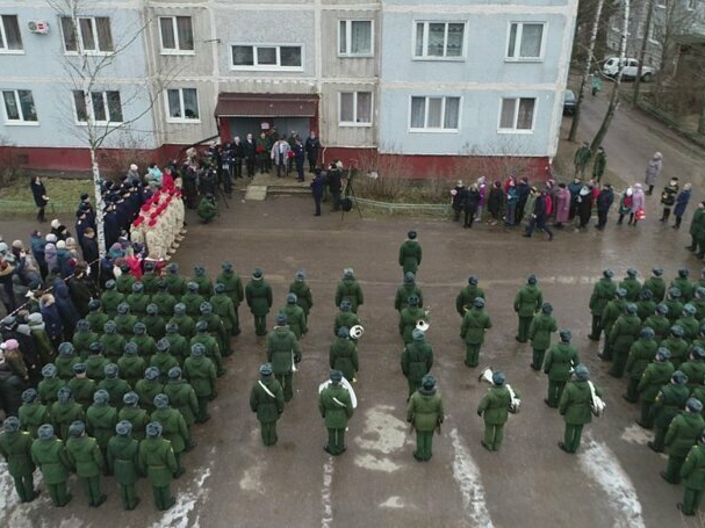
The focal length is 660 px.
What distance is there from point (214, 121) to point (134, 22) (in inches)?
168

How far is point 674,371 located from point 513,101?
1421 cm

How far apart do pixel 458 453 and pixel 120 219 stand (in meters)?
11.6

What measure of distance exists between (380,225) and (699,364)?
11.0 metres

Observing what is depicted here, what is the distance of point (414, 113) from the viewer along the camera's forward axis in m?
23.5

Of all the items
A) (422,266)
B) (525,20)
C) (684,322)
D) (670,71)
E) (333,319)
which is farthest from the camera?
(670,71)

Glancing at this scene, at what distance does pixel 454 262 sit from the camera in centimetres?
1813

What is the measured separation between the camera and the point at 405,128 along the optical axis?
2354cm

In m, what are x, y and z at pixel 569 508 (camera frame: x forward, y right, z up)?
(9.97, 3.27, -3.69)

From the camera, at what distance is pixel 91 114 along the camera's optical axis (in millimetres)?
17318

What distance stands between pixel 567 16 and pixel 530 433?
1569cm

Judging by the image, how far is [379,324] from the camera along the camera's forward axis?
1504cm

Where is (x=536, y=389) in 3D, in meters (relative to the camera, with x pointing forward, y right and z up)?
(12.77, 3.54, -2.42)

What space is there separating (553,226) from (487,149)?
4.62 m

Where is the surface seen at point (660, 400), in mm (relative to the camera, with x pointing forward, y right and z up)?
(10836, 5035, -2243)

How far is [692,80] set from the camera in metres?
33.2

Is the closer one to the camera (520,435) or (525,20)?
(520,435)

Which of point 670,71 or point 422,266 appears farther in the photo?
point 670,71

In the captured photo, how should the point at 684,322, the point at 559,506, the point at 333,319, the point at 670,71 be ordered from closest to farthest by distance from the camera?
the point at 559,506, the point at 684,322, the point at 333,319, the point at 670,71

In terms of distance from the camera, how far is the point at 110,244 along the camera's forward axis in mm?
17554

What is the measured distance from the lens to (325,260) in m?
18.1

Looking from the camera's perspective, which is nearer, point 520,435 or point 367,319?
point 520,435

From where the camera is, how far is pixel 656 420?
11141 millimetres
